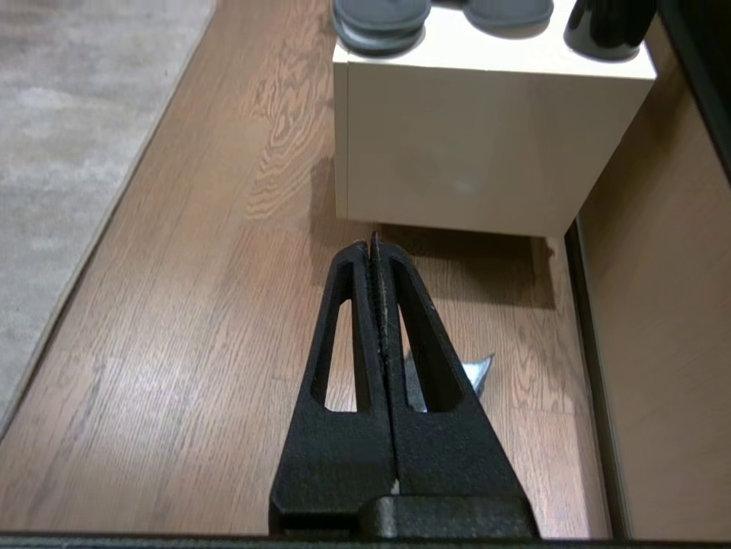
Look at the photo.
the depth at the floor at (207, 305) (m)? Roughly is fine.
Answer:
approx. 0.84m
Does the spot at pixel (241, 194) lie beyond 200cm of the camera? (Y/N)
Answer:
N
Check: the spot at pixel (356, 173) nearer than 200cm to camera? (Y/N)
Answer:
Y
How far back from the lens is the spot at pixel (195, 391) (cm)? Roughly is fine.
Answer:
approx. 75cm
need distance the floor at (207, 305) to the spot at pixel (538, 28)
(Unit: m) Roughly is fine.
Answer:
approx. 0.65m
